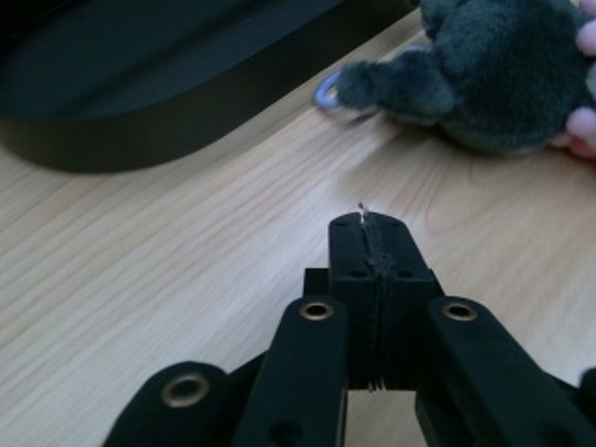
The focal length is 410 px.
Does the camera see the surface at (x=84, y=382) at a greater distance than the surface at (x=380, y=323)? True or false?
True.
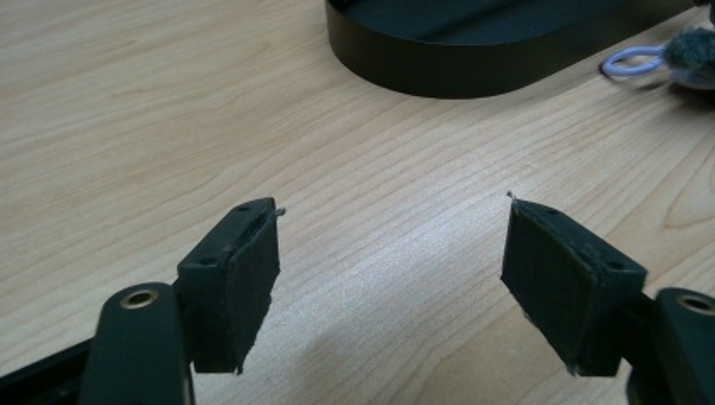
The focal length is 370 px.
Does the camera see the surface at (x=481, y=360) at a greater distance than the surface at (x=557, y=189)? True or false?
False.
